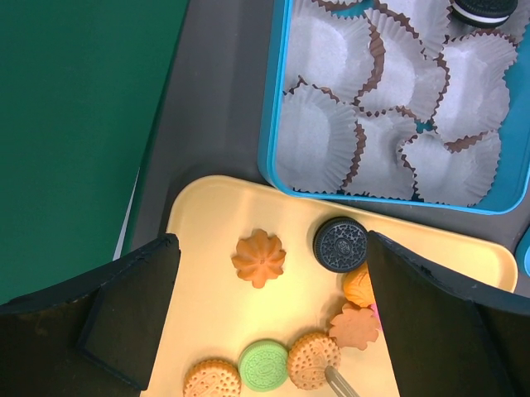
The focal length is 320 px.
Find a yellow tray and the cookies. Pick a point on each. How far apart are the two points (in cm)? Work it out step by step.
Yellow tray: at (211, 240), depth ≈ 25.4 cm
Cookies: at (258, 258), depth ≈ 25.1 cm
Offset across the image ≈ 4.0 cm
Depth offset = 25.4 - 25.1 = 0.3 cm
Total distance = √(offset across the image² + depth offset²) = √(4.0² + 0.3²) = 4.0 cm
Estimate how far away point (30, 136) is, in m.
0.206
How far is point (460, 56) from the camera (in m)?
0.252
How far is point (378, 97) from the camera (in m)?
0.228
